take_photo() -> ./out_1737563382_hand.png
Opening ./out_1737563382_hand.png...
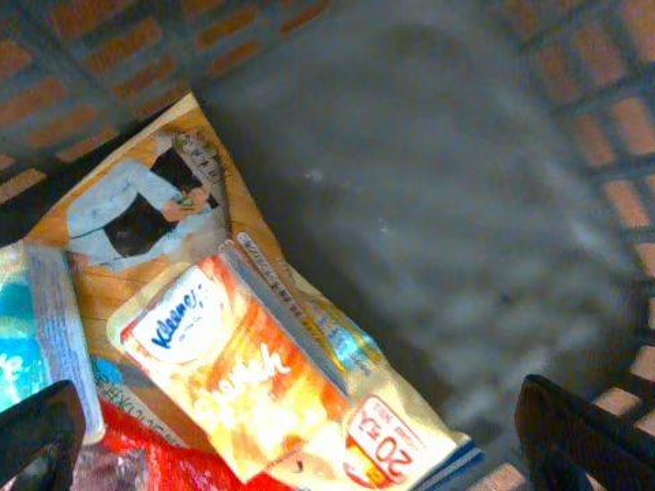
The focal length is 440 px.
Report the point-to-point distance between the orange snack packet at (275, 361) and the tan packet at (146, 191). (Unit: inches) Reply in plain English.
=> Straight-line distance, the orange snack packet at (275, 361) to the tan packet at (146, 191): 3.4 in.
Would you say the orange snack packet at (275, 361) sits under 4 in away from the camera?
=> No.
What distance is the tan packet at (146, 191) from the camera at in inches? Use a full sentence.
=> Looking through the camera, the tan packet at (146, 191) is about 7.0 in away.
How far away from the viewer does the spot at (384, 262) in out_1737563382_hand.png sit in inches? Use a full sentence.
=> Looking through the camera, the spot at (384, 262) in out_1737563382_hand.png is about 9.0 in away.
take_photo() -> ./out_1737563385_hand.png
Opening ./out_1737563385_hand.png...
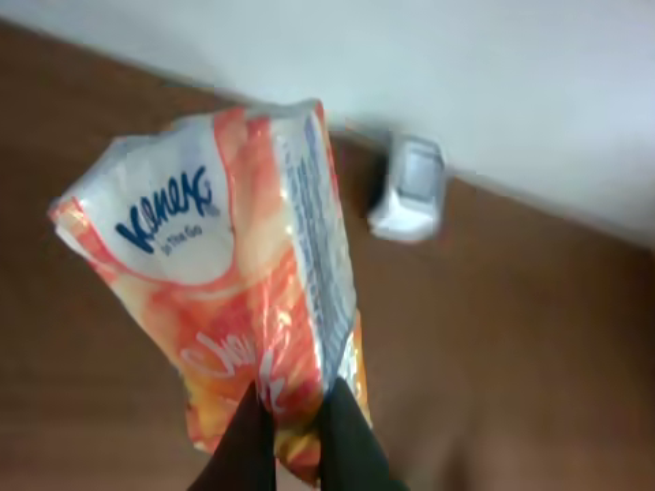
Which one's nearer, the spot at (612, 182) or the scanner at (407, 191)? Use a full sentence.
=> Comparing the spot at (612, 182) and the scanner at (407, 191), the smaller distance from the camera belongs to the scanner at (407, 191).
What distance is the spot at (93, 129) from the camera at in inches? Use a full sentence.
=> In camera coordinates, the spot at (93, 129) has a depth of 19.8 in.
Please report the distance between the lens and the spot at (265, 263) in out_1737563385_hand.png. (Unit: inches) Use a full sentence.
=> The estimated depth of the spot at (265, 263) in out_1737563385_hand.png from the camera is 3.4 in.
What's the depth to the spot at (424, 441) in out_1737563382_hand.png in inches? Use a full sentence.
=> The spot at (424, 441) in out_1737563382_hand.png lies at roughly 8.0 in from the camera.
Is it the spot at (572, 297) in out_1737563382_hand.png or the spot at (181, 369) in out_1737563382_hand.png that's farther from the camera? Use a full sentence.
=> Of the spot at (572, 297) in out_1737563382_hand.png and the spot at (181, 369) in out_1737563382_hand.png, the one sitting further away is the spot at (572, 297) in out_1737563382_hand.png.
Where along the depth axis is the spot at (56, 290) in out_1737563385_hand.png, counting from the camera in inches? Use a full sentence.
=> From where the picture was taken, the spot at (56, 290) in out_1737563385_hand.png is about 17.2 in away.
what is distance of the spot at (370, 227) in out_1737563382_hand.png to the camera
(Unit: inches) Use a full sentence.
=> The spot at (370, 227) in out_1737563382_hand.png sits 8.9 in from the camera.
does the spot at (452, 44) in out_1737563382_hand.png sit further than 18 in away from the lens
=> No.
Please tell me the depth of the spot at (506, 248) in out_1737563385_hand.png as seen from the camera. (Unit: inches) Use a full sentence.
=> The spot at (506, 248) in out_1737563385_hand.png appears at a camera distance of 31.0 in.
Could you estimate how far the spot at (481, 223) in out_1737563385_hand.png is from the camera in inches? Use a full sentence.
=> The distance between the lens and the spot at (481, 223) in out_1737563385_hand.png is 30.5 in.
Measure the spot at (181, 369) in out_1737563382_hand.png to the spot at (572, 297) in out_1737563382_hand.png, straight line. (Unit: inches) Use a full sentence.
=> The Euclidean distance from the spot at (181, 369) in out_1737563382_hand.png to the spot at (572, 297) in out_1737563382_hand.png measures 8.1 in.
